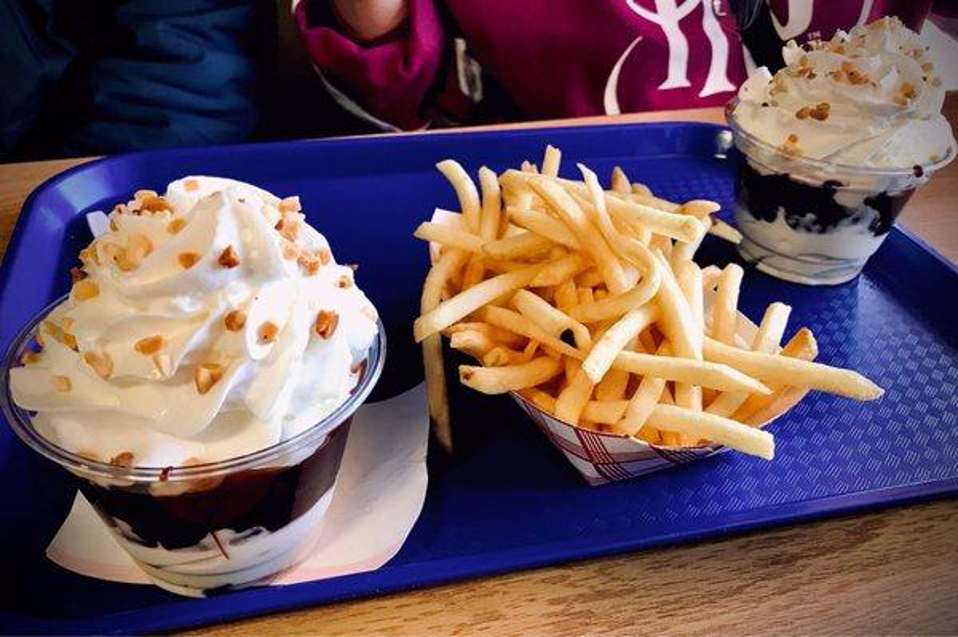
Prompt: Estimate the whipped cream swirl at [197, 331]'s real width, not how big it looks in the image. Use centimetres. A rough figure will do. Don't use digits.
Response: ten centimetres

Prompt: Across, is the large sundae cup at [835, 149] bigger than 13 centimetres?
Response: no

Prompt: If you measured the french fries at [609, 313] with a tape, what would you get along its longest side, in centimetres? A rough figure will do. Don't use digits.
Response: seventeen centimetres

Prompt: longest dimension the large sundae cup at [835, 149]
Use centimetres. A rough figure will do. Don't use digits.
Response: twelve centimetres

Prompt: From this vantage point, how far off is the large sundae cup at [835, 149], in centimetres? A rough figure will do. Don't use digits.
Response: forty-six centimetres

